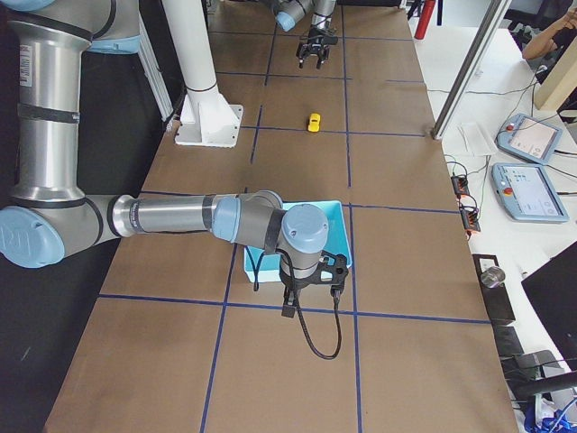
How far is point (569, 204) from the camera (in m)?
1.369
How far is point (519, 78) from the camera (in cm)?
187.9
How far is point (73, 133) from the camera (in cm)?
59.7
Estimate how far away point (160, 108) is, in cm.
140.6
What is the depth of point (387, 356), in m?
0.936
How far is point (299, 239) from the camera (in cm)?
51.6
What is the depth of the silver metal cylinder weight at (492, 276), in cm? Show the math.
Edge pixels: (480, 276), (505, 276)
Actual span ≈ 8.2 cm
Apparent span = 505 - 480 = 25 px
Focal length ≈ 330 px
Distance from the camera = focal length * actual span / apparent span = 330 * 8.2 / 25 = 108.2 cm
